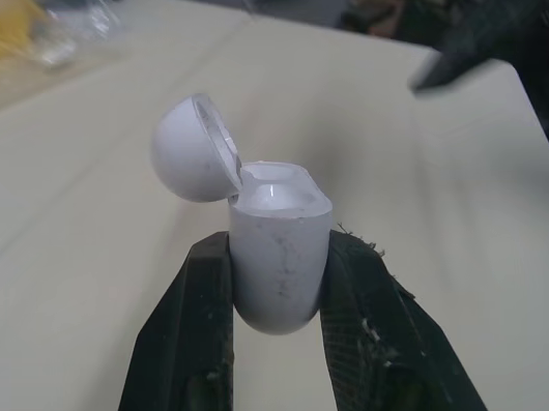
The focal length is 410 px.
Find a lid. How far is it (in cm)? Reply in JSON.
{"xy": [196, 163], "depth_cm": 7.3}
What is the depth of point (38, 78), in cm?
42.5
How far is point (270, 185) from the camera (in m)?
0.079
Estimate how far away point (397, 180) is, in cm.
35.1
